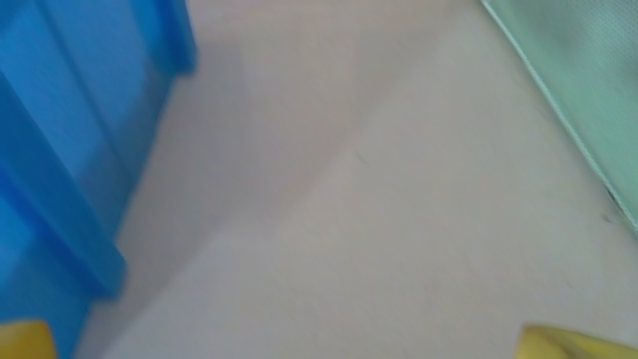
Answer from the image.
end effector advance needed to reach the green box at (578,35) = 12.2 cm
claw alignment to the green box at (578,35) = right 11.7 cm, up 4.0 cm
